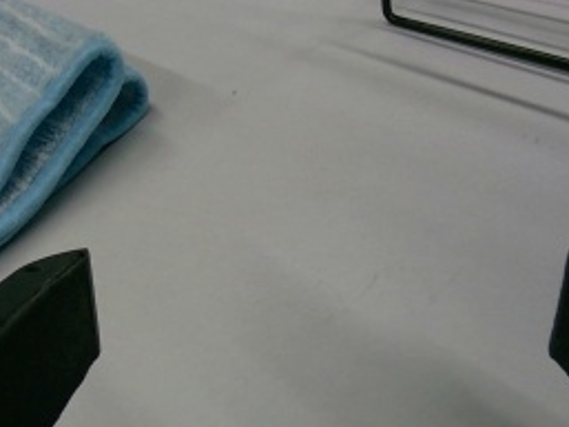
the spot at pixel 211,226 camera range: 178 millimetres
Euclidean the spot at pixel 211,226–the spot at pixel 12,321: 115 millimetres
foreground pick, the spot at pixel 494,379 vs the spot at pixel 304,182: the spot at pixel 494,379
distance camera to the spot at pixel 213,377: 142 millimetres
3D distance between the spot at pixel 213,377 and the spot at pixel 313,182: 80 millimetres
